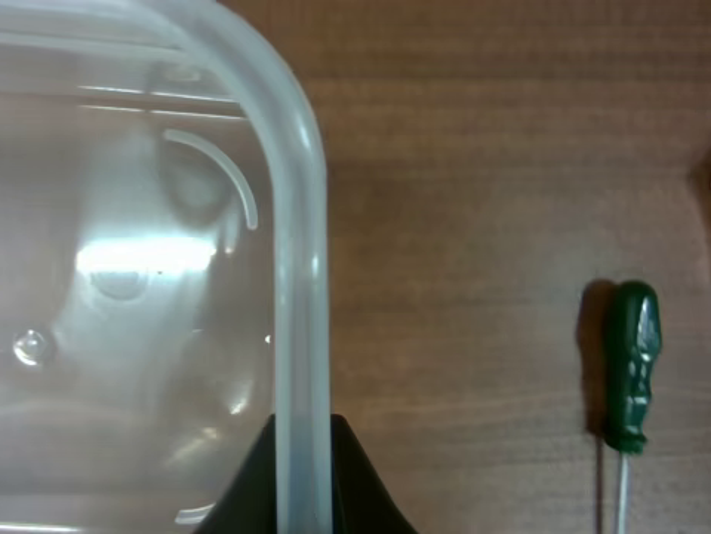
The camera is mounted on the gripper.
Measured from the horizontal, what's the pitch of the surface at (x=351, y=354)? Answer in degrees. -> 0
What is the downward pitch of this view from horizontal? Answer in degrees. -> 80
